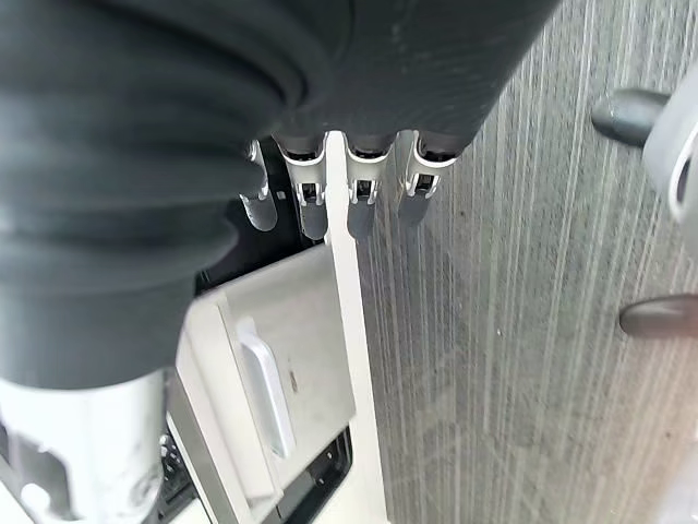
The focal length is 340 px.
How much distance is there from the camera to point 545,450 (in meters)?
0.808

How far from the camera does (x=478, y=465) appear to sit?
37.36 inches

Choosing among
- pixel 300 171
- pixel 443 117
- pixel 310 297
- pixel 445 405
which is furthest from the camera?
pixel 445 405

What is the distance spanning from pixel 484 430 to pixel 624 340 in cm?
40.4

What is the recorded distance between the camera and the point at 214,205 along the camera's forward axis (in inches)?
2.52

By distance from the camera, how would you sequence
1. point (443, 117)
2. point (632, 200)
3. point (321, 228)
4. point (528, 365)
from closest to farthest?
point (443, 117), point (321, 228), point (632, 200), point (528, 365)

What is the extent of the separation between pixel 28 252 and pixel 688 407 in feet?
3.045

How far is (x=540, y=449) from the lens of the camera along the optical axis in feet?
2.672

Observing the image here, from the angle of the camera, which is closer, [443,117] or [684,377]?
[443,117]

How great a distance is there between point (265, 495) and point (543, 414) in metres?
0.677

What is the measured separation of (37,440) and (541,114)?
28.25 inches

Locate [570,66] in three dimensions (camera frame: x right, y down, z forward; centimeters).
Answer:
(37.0, -33.1, 52.5)

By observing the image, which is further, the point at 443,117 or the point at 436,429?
the point at 436,429

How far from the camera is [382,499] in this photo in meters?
1.271

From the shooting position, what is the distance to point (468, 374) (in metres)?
0.851

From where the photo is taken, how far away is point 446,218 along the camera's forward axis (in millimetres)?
730

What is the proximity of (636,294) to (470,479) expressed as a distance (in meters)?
0.685

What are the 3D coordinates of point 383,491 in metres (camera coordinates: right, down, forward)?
(0.193, 0.777, 1.269)

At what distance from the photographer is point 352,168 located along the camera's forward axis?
13.5 centimetres

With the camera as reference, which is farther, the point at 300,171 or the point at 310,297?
the point at 310,297

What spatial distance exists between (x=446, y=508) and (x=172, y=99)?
1.352 metres

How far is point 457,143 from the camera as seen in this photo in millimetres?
101

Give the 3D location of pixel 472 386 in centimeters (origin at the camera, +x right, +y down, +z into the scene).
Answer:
(35.4, 26.5, 85.7)
